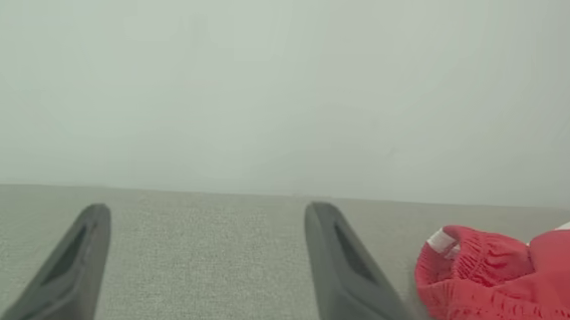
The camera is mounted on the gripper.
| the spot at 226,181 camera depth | 633 mm |
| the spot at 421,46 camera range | 621 mm |
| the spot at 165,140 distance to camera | 600 mm |
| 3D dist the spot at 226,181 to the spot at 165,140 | 96 mm |
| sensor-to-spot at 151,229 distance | 379 mm |
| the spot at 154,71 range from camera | 569 mm |
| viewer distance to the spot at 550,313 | 252 mm |
